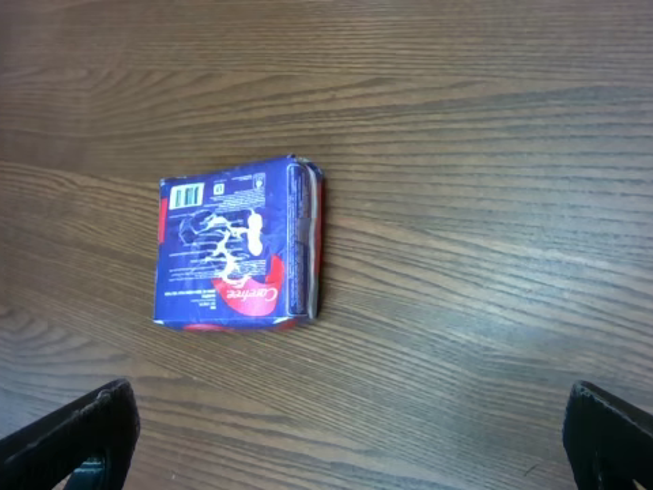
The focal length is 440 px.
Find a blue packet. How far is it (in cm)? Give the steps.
Location: (238, 213)
Endpoints: (235, 330), (240, 167)
Size in the image = √((240 - 235)² + (330 - 167)²) = 163 px
Physical size ≈ 12.0 cm
Depth = focal length · physical size / size in the image = 440 · 12.0 / 163 = 32.4 cm
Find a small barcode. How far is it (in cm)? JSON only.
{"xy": [187, 195], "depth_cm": 34.4}
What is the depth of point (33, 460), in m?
0.07
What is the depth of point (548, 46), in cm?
32.2
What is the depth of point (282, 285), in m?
0.30
